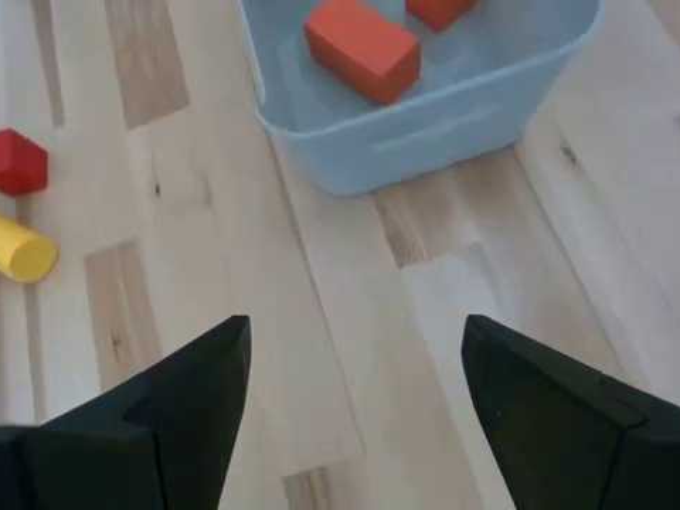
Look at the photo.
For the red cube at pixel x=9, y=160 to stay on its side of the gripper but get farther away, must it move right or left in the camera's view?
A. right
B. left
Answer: B
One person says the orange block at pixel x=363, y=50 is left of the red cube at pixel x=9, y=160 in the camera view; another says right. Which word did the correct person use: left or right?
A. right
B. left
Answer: A
